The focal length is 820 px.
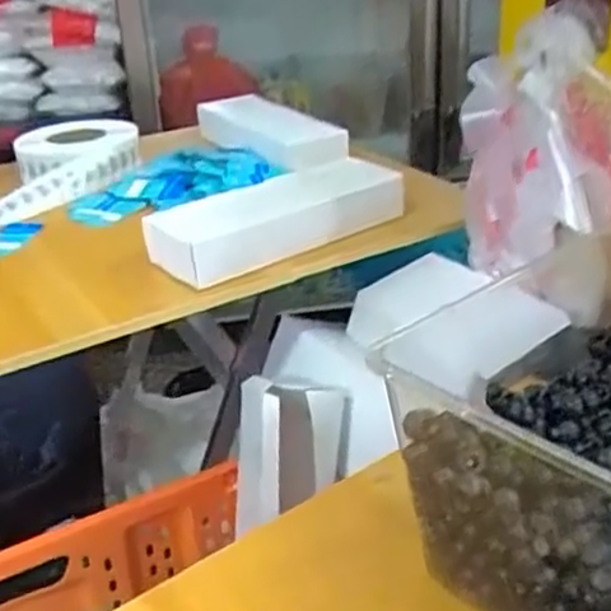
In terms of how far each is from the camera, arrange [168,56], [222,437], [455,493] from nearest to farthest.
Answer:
[455,493] → [222,437] → [168,56]

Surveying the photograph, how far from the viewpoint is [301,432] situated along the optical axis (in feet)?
2.71

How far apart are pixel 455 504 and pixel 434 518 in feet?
0.07

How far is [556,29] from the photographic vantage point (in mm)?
635

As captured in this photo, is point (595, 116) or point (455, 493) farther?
point (595, 116)

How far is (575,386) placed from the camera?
49.9cm

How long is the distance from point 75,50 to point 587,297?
1235 millimetres

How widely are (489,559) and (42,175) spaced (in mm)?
833

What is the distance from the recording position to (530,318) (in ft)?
2.26

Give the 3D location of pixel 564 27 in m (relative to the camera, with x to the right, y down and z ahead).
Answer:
(0.200, -0.215, 0.630)

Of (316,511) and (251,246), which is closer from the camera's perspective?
(316,511)

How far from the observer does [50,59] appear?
162.1 centimetres

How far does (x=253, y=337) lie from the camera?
3.327ft

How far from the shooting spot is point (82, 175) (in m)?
1.08

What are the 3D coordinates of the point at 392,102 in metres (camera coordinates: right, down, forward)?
(0.187, -0.433, 1.759)

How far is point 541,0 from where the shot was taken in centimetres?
67.3

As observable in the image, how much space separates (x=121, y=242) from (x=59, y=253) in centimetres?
8.1

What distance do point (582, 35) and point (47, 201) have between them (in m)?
0.70

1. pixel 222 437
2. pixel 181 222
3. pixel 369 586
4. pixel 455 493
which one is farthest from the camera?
pixel 222 437

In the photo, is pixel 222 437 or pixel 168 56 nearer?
pixel 222 437

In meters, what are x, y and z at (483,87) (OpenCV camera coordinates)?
(0.156, -0.192, 0.720)

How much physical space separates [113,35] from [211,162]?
2.415ft

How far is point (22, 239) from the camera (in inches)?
37.91
